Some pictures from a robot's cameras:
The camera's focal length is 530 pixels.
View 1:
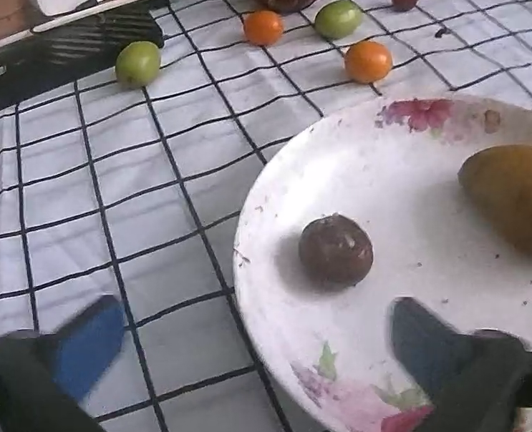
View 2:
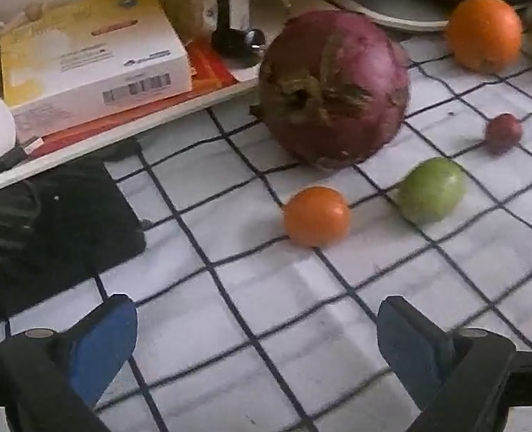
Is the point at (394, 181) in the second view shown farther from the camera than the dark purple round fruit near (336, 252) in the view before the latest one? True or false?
true

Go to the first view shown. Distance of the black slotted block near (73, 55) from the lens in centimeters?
37.1 cm

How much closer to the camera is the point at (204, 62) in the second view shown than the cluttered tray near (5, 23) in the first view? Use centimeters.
5.9 cm

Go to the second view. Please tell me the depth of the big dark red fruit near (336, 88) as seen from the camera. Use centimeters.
22.3 cm

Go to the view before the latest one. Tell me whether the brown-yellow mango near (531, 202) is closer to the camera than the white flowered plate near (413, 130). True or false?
true

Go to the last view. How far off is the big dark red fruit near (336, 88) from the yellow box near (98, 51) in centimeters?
15.3 cm

